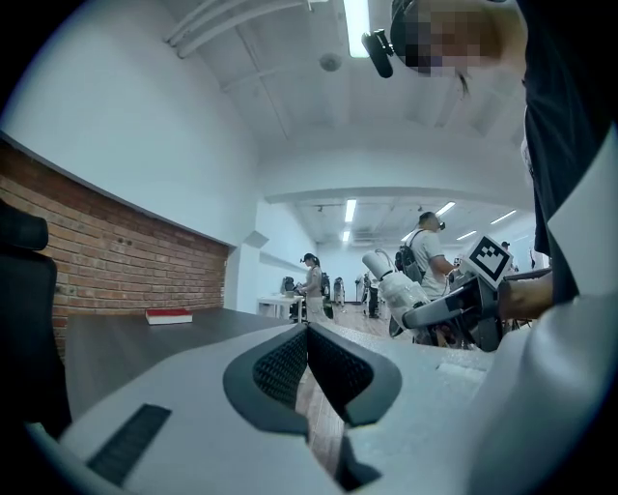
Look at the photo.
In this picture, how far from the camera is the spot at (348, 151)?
1736 mm
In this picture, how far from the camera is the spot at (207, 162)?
1131 mm
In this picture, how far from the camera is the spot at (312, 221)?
4812 mm
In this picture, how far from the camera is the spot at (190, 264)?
1145 mm
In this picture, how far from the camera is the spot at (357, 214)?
4444 mm
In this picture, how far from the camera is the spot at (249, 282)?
1766 mm
